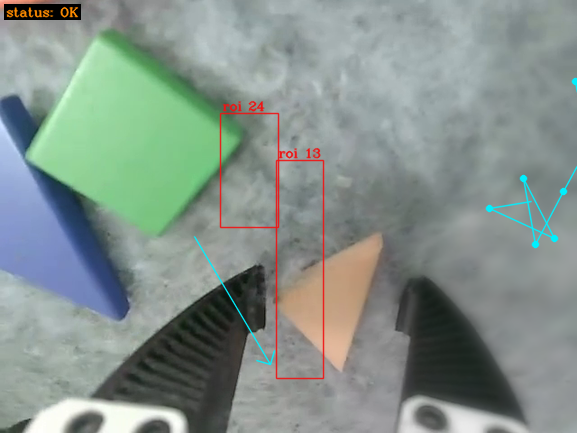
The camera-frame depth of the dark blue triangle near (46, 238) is 109mm.
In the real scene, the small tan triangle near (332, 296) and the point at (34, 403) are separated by 132mm, point to point.
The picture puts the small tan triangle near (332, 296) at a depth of 117mm.
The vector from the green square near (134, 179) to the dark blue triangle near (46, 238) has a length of 34mm.
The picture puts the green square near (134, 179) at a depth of 98mm.
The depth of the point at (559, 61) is 89mm.
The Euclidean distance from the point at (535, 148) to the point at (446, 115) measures 24mm.
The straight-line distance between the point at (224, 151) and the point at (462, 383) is 71mm.
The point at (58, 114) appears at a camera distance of 90mm.
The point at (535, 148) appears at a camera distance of 98mm.
